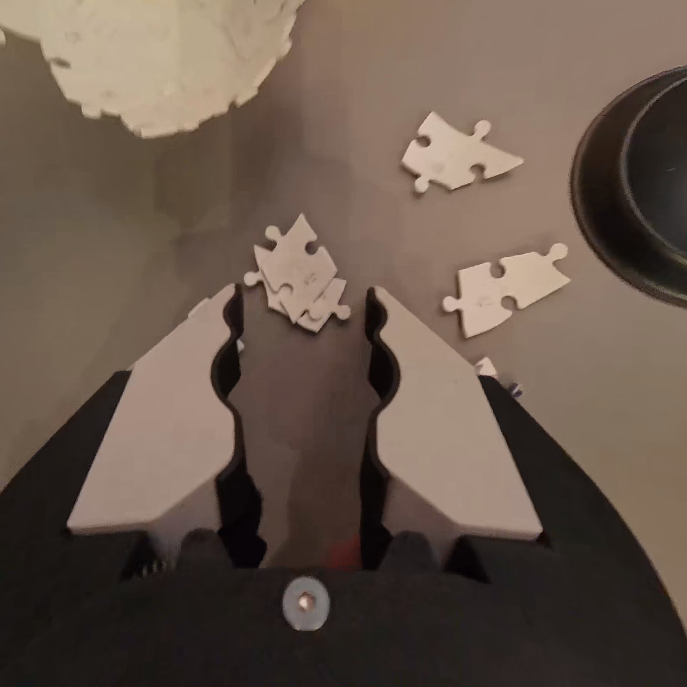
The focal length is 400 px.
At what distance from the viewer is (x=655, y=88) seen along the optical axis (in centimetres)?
15.0

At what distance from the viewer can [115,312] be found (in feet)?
0.547

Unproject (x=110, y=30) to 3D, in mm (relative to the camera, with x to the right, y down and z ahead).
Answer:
(-83, -112, 130)

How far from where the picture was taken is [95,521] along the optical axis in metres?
0.060

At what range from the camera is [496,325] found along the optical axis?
0.153 metres

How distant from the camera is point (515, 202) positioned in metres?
0.159

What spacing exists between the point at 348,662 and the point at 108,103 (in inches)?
6.26

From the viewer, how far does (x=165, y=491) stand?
6.5 centimetres

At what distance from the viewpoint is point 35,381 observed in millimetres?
166

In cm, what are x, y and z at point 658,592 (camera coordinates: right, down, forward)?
(4.2, 3.4, 6.1)

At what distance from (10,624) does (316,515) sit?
11.3cm

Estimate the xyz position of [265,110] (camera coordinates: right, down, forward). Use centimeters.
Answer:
(-3.5, -10.4, 17.0)

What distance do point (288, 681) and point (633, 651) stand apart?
0.042 metres

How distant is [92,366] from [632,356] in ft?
0.689

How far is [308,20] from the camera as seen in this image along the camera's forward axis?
173 mm

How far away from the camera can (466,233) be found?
159 mm

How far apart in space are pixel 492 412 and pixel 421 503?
0.093 feet
